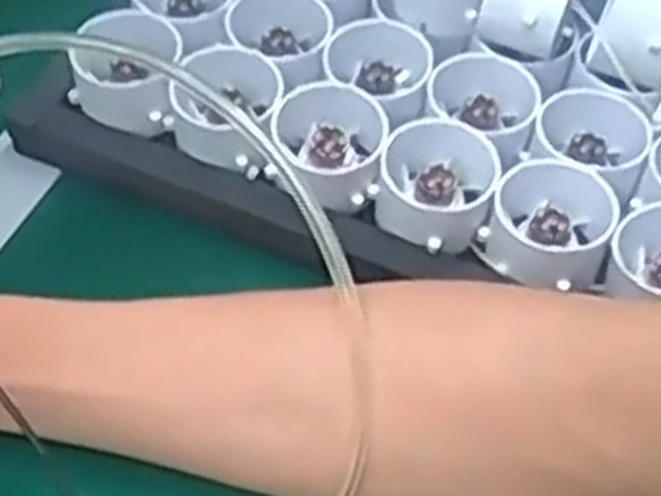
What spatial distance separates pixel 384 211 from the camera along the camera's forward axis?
483 mm

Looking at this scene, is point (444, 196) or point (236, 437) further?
point (444, 196)

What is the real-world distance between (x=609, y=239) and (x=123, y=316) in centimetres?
19.7

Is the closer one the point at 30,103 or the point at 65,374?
the point at 65,374

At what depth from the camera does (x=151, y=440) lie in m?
0.405

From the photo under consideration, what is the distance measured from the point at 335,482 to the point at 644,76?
8.99 inches

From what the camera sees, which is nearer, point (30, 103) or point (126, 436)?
point (126, 436)

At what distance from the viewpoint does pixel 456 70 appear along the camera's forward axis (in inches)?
20.69

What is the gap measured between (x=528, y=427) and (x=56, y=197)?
0.250 meters

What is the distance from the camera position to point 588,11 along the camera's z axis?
0.509 meters

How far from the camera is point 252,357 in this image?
39.5 cm

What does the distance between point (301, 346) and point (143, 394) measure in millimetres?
60

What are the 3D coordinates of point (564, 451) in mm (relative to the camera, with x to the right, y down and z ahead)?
(79, 69, 383)

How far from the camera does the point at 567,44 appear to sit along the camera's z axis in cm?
51.4

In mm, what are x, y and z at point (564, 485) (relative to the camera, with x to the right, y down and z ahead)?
(80, 82, 388)

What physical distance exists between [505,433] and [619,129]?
0.184 m

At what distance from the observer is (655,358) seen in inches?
14.76

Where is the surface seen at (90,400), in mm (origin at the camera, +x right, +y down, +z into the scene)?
(-87, 55, 403)

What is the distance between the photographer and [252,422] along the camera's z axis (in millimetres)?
395

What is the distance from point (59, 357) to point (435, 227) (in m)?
0.168

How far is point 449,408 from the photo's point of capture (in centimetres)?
38.6
